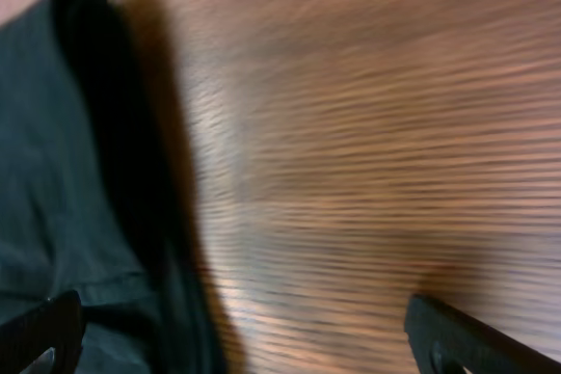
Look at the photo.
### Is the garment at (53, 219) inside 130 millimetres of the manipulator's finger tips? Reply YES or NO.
YES

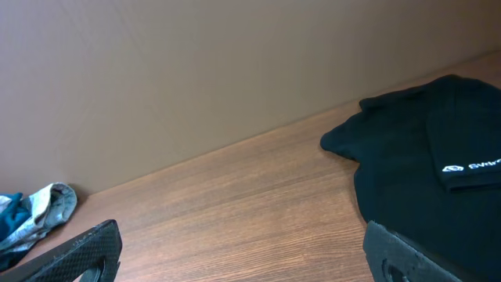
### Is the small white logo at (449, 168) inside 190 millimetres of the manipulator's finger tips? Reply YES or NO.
NO

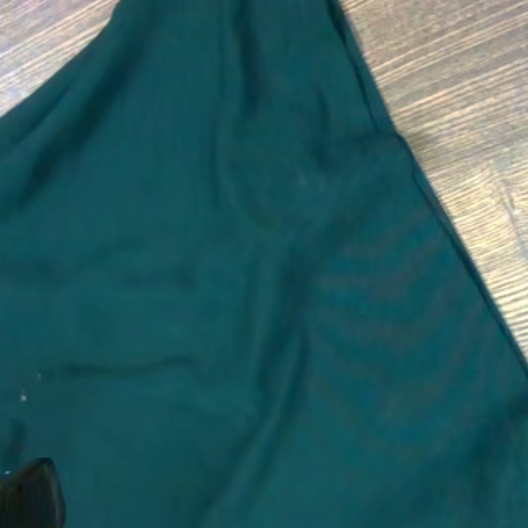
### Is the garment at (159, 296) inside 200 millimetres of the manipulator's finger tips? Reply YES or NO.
NO

